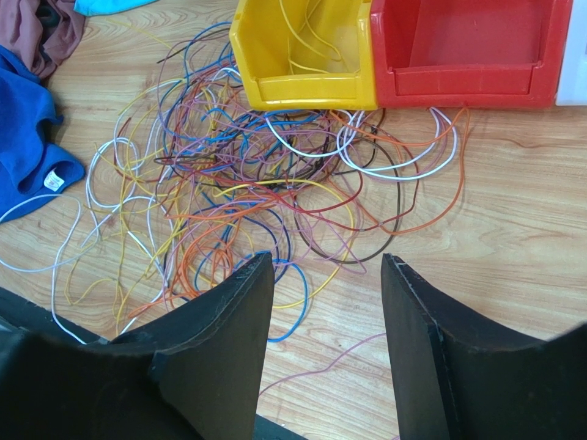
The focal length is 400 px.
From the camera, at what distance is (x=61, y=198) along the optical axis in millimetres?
517

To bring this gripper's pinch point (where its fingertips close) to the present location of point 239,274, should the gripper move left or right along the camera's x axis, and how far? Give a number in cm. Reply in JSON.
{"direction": "left", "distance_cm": 2.9}

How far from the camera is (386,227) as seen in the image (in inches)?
12.04

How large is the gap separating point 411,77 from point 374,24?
44 millimetres

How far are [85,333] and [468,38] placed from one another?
18.64 inches

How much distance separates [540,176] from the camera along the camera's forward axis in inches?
10.29

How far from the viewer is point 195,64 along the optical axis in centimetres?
46.6

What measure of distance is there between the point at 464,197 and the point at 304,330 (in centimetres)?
16.1

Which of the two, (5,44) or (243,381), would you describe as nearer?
(243,381)

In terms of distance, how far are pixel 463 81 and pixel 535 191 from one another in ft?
0.30

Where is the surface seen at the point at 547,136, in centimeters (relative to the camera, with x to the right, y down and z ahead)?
(18.2, -6.0, 26.5)

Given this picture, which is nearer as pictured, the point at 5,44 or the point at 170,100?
the point at 170,100

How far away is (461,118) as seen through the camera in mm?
299

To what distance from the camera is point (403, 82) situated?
0.921 feet

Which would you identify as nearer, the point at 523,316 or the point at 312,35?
the point at 523,316

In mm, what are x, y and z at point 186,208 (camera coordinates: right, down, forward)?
(-107, -12, 411)

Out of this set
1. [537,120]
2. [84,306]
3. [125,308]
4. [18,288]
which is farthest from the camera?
[18,288]

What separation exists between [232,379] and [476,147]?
265 millimetres

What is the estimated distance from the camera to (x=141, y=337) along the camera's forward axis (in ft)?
0.25

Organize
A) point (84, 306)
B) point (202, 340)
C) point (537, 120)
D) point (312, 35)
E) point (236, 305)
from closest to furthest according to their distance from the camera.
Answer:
1. point (202, 340)
2. point (236, 305)
3. point (537, 120)
4. point (312, 35)
5. point (84, 306)

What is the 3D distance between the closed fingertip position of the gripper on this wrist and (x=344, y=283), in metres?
0.17

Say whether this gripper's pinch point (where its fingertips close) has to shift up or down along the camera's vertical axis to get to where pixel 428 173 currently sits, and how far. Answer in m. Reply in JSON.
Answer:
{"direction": "up", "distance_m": 0.053}

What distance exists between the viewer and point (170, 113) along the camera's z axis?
0.46 meters

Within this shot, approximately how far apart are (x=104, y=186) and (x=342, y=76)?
1.068ft

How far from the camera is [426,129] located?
31.0cm

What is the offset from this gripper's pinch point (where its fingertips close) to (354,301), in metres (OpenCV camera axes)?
(0.035, 0.047, 0.154)

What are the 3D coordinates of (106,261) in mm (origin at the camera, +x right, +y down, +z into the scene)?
(-203, 46, 448)
